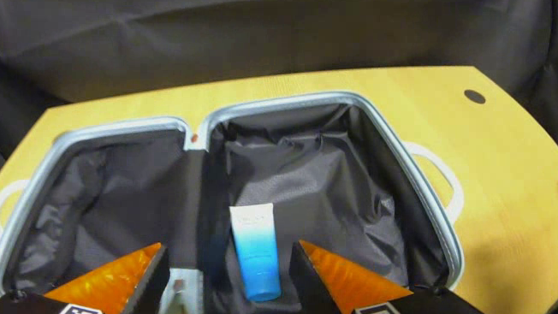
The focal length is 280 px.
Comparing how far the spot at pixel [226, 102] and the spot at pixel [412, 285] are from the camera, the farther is the spot at pixel [226, 102].
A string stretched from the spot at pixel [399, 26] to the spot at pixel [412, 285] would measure 0.521 m.
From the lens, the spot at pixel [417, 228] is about 0.233 m away.
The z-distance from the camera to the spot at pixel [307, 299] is 0.110 m.
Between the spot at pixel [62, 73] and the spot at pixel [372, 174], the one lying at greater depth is the spot at pixel [62, 73].
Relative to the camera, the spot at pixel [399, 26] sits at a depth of 0.467 m.
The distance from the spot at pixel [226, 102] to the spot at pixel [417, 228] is 0.379 m.
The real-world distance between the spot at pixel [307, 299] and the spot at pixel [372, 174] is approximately 0.234 m.
